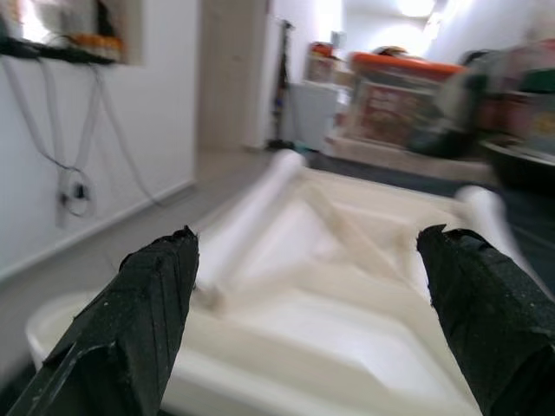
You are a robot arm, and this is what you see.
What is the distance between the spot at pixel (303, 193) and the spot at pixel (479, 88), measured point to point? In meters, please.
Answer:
It's about 0.88 meters.
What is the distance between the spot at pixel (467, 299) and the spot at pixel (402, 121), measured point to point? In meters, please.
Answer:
It's about 1.20 meters.
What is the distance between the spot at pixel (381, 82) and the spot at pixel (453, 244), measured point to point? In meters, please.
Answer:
It's about 1.20 meters.
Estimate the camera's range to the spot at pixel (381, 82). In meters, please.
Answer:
Its depth is about 1.17 meters.
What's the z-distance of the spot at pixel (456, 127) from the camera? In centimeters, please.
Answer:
It's roughly 113 centimeters from the lens.
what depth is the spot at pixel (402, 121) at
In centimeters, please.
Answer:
I'd say 118 centimeters.
